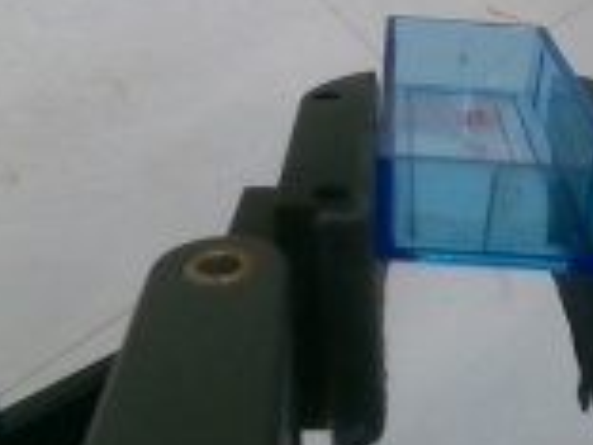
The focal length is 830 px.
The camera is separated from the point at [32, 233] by 191 mm.
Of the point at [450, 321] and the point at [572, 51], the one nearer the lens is the point at [450, 321].
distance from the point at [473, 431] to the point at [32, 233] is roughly 106 mm
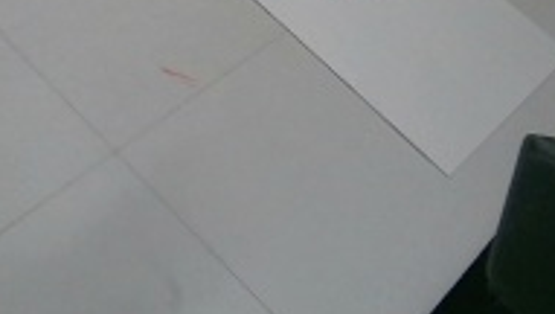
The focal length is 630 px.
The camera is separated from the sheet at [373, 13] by 285 mm.
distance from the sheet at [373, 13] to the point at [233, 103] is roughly 86 mm
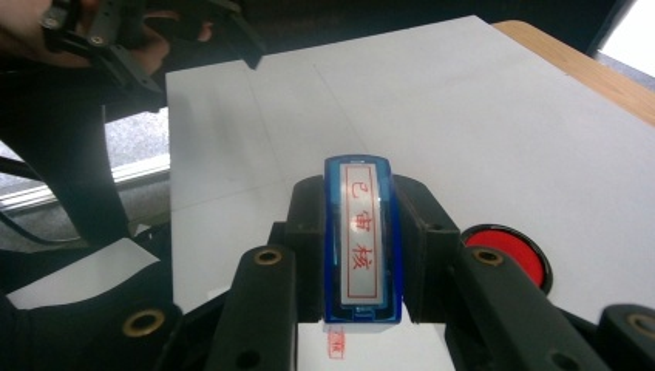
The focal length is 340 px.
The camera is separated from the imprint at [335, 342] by 226 mm.
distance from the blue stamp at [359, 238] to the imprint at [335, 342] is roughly 172 mm
